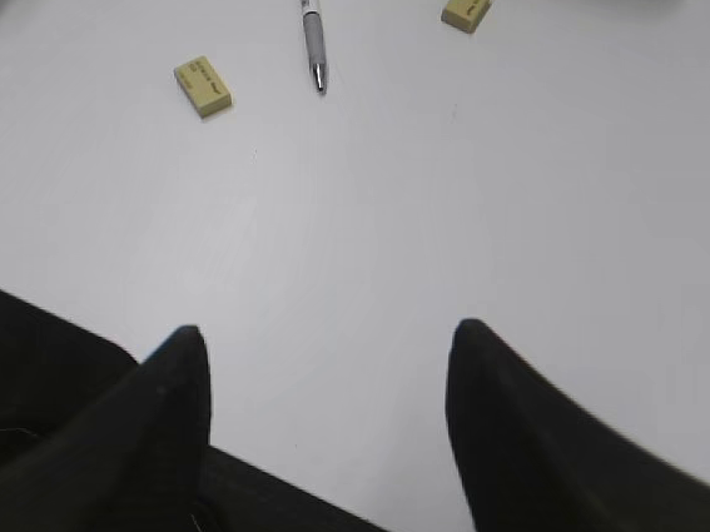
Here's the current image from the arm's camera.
**Question:** Determine whether the spot at pixel [293, 199] is positioned at a distance of less than 0.5m from the camera.
**Answer:** Yes

**Question:** What's the distance from my viewpoint to the spot at pixel [68, 233]? A rough figure will do.
**Answer:** 0.33m

**Question:** Quick one: depth of the spot at pixel [415, 86]? A rough figure will do.
**Answer:** 0.38m

**Question:** camera to the spot at pixel [477, 46] distance pls
A rough figure will do.
**Answer:** 0.39m

**Question:** Report the depth value at the spot at pixel [190, 500]. A rough figure will do.
**Answer:** 0.11m

**Question:** From the camera, how far is the spot at pixel [221, 515]? A rough figure will do.
**Answer:** 0.98m

**Question:** How far from the camera would you say the spot at pixel [291, 276] is? A rough figure will do.
**Answer:** 0.33m

**Question:** If you stretched a string from the spot at pixel [190, 500] straight to the spot at pixel [291, 276], how long would it be? A rough figure will do.
**Answer:** 0.23m

